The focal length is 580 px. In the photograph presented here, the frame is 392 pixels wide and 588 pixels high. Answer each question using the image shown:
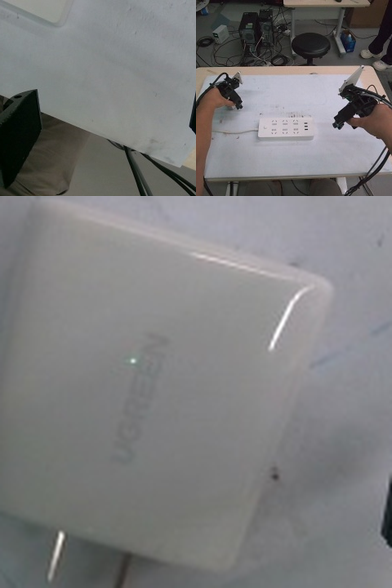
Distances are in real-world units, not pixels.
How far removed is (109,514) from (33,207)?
0.06 metres

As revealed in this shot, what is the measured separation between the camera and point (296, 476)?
0.391 ft

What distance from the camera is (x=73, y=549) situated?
0.12 m

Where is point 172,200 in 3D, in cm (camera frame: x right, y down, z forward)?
(-0.5, -3.5, 10.9)

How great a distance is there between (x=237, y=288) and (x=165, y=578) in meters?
0.06

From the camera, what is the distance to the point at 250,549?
121 millimetres

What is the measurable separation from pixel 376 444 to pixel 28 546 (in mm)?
74

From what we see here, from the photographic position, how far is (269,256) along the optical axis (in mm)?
112

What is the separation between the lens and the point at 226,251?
10.0cm

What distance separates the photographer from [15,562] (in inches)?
4.67

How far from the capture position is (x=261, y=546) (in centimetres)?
12.1

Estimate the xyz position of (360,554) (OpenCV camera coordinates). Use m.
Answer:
(0.034, 0.034, 0.123)

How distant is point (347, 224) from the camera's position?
11.2cm

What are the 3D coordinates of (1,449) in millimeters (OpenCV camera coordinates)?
(-35, 10, 100)

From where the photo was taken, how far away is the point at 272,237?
4.39 inches

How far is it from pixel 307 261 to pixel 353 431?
0.110ft

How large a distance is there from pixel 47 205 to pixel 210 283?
0.03 meters
